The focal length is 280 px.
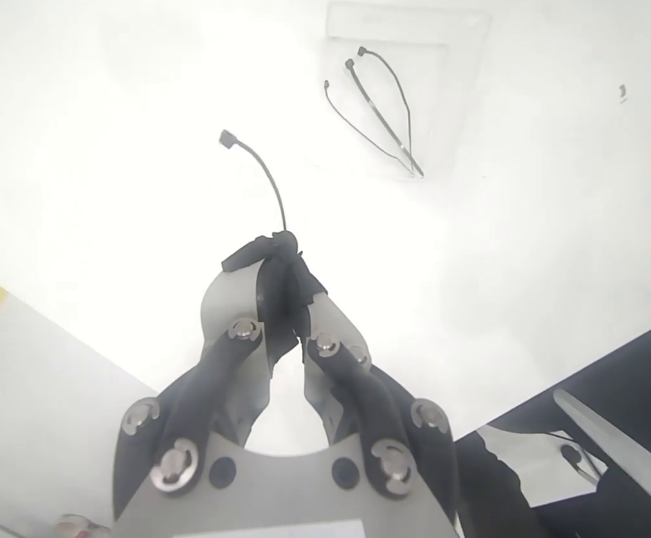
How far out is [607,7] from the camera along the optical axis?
0.215m

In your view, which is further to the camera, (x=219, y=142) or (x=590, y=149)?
(x=590, y=149)

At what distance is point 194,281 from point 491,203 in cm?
27.0

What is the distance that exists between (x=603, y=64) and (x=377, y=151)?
15.9 centimetres

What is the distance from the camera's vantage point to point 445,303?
0.289m

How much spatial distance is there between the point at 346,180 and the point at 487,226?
12.7 cm

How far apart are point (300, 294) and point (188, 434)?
58 millimetres

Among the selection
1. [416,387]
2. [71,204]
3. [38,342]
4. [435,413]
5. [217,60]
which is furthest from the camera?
[38,342]

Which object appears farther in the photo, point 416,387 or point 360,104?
point 416,387

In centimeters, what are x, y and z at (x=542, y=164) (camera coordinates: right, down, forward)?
(16.5, -8.1, 24.9)

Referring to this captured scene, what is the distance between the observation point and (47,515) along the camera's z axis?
1400mm

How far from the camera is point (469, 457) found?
0.727 meters

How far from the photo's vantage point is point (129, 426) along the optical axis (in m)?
0.065

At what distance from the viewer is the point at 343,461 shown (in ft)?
0.210

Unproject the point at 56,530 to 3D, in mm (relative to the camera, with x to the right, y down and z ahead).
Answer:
(-1526, 1479, 1431)

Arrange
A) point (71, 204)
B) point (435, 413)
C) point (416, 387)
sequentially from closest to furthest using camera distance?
1. point (435, 413)
2. point (71, 204)
3. point (416, 387)

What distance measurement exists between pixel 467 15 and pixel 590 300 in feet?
0.863

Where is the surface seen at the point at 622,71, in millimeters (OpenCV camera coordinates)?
(203, -138, 230)

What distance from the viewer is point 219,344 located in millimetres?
85

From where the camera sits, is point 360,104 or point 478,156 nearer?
point 360,104

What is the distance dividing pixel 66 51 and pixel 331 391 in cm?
29.8

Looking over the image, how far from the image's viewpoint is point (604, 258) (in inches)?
11.17

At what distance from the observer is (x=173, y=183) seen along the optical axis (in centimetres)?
22.9
